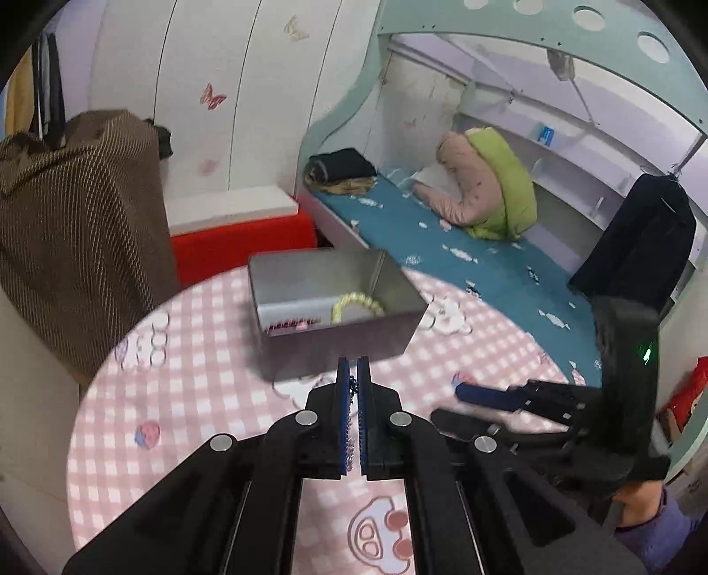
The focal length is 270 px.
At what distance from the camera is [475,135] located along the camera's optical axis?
1.226 metres

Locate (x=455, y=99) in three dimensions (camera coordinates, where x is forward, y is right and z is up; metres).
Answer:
(1.537, 0.734, 1.447)

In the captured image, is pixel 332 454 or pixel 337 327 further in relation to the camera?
pixel 337 327

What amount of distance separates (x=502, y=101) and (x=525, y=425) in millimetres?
2045

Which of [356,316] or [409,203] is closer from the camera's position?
[356,316]

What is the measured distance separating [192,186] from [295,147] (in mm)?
581

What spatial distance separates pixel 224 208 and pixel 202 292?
0.984 m

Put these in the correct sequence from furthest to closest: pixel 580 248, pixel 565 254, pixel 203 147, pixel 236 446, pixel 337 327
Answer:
pixel 565 254 > pixel 580 248 > pixel 203 147 > pixel 337 327 > pixel 236 446

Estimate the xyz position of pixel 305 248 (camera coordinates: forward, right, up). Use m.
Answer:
(1.354, -0.252, 0.238)

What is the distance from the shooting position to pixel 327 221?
1255mm

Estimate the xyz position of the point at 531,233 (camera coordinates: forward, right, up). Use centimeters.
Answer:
(149.8, 115.6, 40.9)

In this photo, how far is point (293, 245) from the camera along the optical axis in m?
1.298

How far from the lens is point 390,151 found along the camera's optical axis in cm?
162.7

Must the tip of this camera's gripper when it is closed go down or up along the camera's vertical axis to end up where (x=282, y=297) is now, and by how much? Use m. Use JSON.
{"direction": "up", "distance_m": 0.033}

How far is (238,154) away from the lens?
3.803 ft

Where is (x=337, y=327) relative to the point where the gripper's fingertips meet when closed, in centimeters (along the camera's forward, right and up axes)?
(7.0, -1.3, 1.2)

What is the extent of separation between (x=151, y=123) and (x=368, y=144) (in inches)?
48.64

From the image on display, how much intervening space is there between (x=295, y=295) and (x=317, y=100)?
135.2 cm

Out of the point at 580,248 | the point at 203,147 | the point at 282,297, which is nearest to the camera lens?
the point at 282,297

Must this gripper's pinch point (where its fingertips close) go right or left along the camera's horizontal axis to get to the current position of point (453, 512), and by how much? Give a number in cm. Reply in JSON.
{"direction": "right", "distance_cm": 2.1}

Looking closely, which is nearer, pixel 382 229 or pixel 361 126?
pixel 382 229

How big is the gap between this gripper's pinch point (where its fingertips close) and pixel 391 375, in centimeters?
13.6

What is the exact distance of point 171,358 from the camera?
0.212 meters

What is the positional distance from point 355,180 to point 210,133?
78.3 cm

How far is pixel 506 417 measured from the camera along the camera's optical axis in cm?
23.4

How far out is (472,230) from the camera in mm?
1330

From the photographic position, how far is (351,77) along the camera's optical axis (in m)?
1.142
